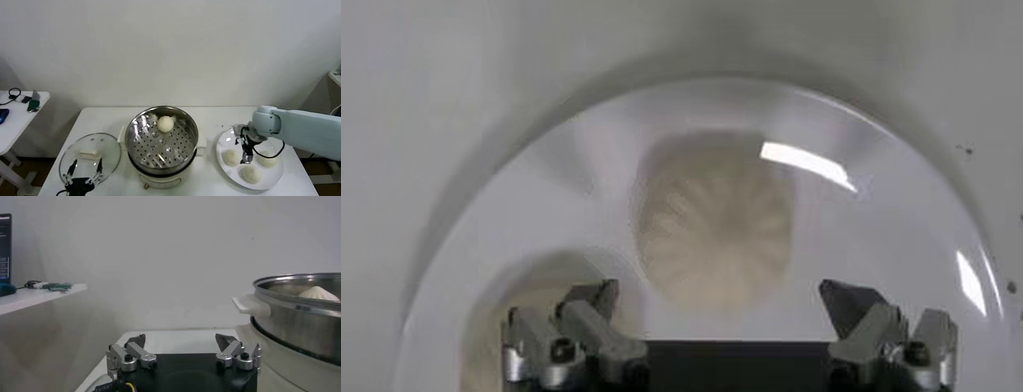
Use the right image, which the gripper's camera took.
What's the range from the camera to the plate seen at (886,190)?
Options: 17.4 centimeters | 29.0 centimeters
29.0 centimeters
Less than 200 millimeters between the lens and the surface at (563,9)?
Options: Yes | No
No
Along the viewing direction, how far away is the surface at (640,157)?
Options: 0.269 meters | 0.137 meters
0.269 meters
